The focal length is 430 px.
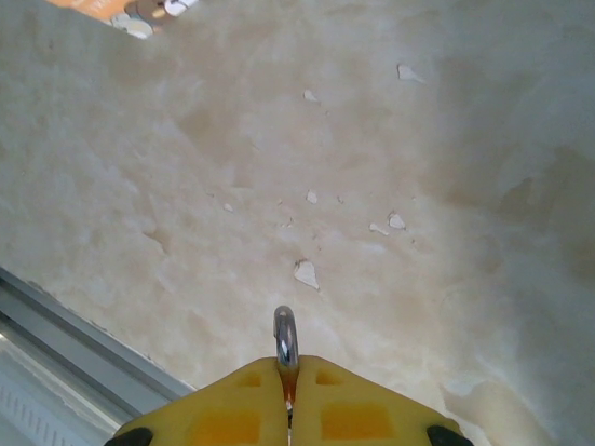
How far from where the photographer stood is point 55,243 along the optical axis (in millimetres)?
331

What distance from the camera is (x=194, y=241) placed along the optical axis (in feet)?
0.881

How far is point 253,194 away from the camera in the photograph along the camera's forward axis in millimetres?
249

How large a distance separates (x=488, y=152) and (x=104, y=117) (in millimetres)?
254

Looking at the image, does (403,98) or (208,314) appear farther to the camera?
(208,314)

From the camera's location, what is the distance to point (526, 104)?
186 mm

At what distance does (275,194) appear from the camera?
0.242 m

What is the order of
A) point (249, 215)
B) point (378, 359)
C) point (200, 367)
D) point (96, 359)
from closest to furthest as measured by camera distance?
1. point (378, 359)
2. point (249, 215)
3. point (200, 367)
4. point (96, 359)

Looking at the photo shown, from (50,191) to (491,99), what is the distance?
0.319 meters

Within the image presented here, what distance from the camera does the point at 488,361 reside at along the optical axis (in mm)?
197

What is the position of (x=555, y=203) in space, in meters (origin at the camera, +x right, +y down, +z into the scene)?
(0.109, -0.008, 0.183)

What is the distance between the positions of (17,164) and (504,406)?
38.9 cm

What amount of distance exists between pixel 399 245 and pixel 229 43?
0.154m

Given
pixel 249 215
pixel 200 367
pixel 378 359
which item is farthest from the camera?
pixel 200 367

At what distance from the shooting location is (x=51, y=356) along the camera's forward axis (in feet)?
1.121

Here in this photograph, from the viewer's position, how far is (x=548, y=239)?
0.185 metres

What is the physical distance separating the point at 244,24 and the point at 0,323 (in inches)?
13.36

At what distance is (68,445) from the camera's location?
332 mm

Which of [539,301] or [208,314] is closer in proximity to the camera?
[539,301]

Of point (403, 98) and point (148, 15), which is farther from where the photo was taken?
point (148, 15)

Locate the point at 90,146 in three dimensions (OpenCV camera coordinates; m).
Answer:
(-0.154, -0.057, 0.308)

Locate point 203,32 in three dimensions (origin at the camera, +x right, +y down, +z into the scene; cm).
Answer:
(-5.8, -11.8, 25.9)

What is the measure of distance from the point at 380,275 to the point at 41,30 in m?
0.325
